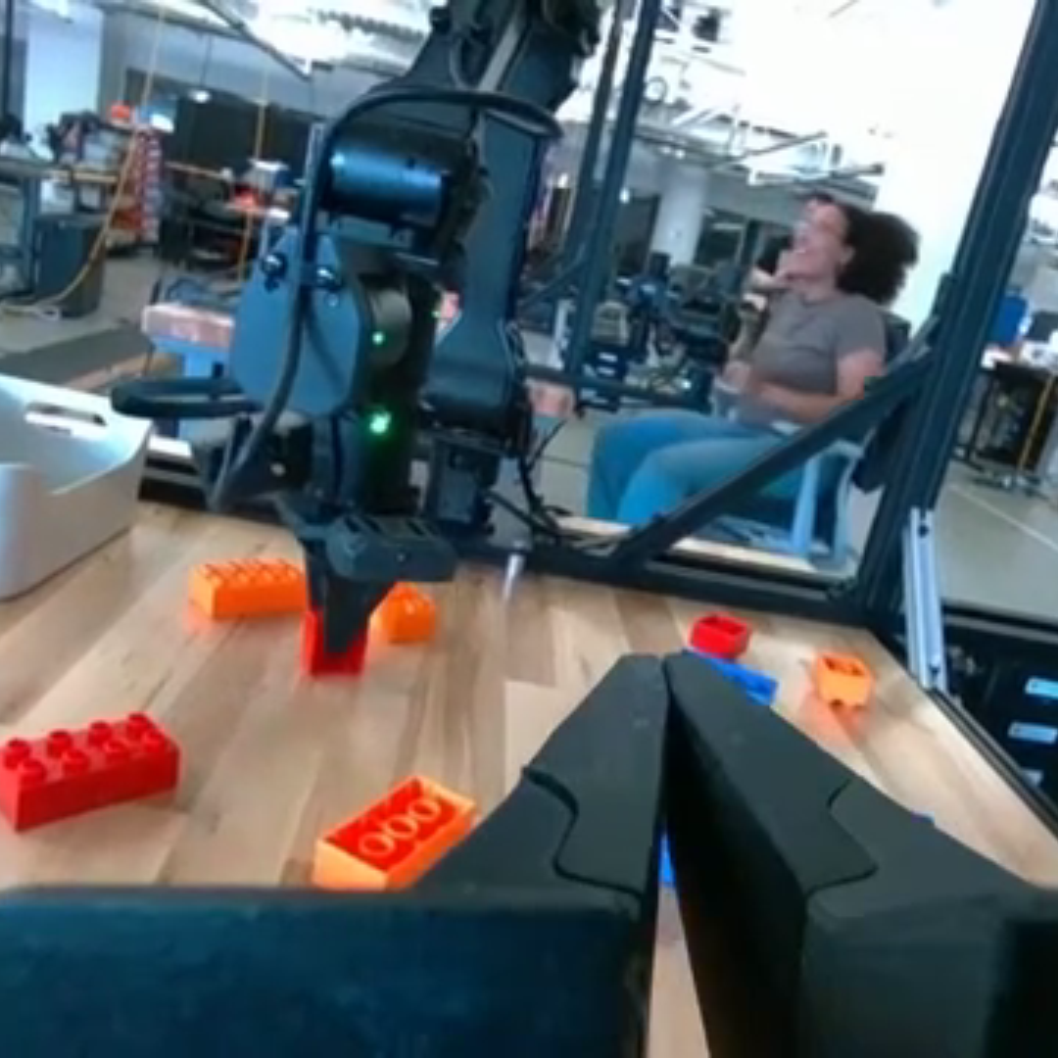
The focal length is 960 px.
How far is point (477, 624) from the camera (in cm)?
64.6
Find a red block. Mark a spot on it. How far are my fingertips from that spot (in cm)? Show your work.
Where the fingertips would meet: pixel (676, 704), depth ~ 11.0 cm
Red block: pixel (83, 768), depth ~ 37.8 cm
Ahead = object depth - fingertip depth = 37.8 - 11.0 = 26.8 cm
Right of the fingertips ~ -21.2 cm
Down from the fingertips ~ 7.3 cm
Straight-line distance = sqrt(ahead**2 + right**2 + down**2) = sqrt(26.8**2 + (-21.2)**2 + 7.3**2) = 34.9 cm
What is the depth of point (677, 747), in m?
0.088
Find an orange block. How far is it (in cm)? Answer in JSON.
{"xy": [389, 841], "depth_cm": 37.2}
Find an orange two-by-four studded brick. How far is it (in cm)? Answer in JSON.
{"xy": [409, 615], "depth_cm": 59.7}
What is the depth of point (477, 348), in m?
0.706
